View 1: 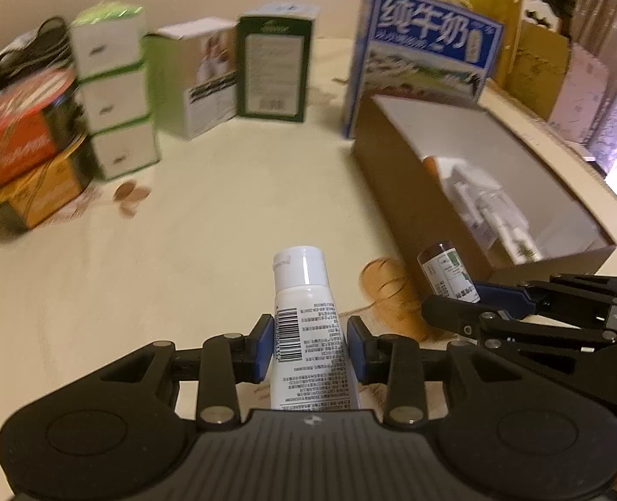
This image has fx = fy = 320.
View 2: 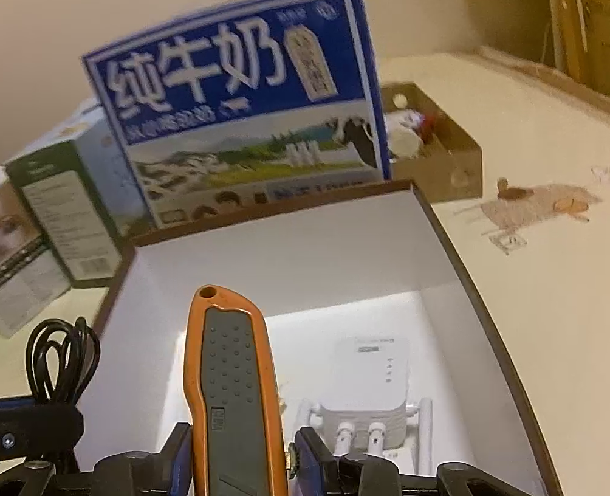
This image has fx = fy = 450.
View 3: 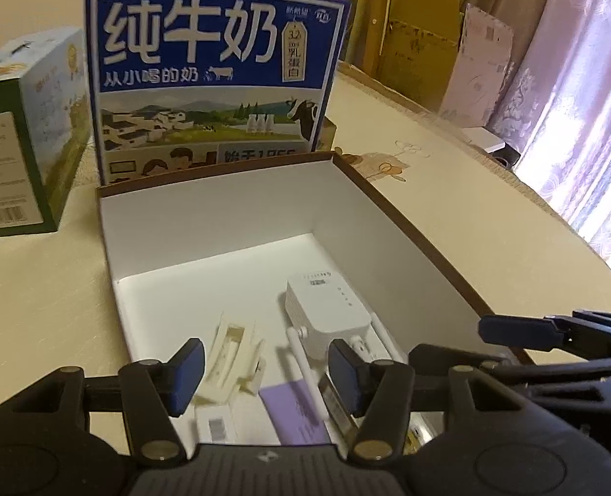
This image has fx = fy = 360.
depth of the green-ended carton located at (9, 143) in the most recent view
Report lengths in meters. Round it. 0.27 metres
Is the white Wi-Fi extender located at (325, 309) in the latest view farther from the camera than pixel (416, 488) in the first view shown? yes
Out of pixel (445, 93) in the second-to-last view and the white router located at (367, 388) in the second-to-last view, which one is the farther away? pixel (445, 93) in the second-to-last view
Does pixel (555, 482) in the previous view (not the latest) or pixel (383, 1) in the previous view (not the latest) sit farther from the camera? pixel (383, 1) in the previous view (not the latest)
